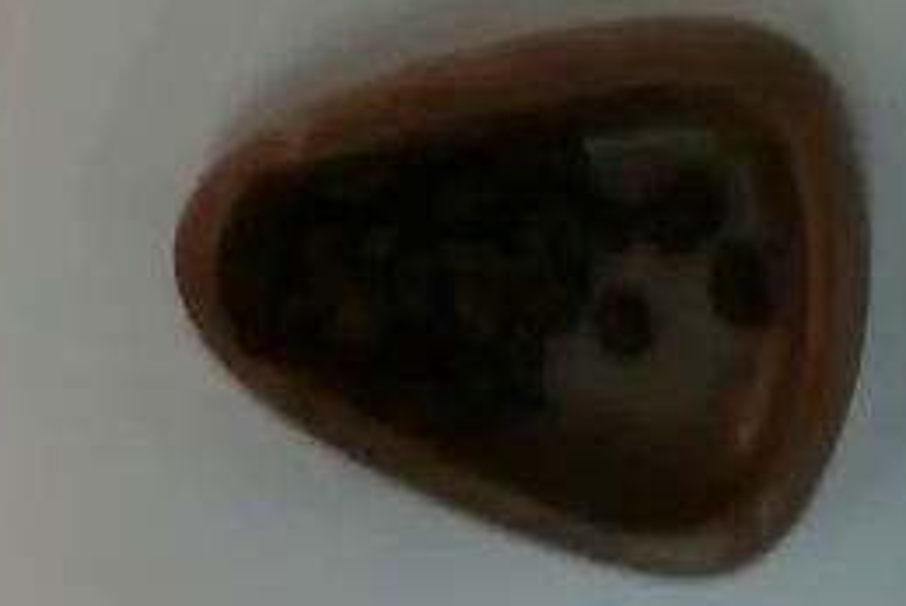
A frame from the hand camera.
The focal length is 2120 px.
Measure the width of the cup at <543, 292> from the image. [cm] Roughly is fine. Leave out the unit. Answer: 10
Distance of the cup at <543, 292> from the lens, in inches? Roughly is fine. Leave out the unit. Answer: 12
